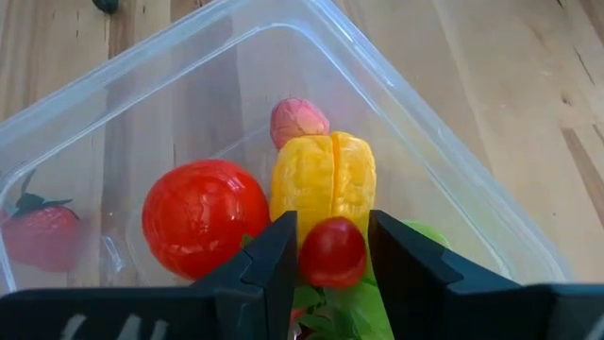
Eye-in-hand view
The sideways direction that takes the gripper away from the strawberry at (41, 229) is right.
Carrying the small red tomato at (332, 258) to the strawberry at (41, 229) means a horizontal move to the left in the frame.
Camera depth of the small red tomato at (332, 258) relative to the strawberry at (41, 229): closer.
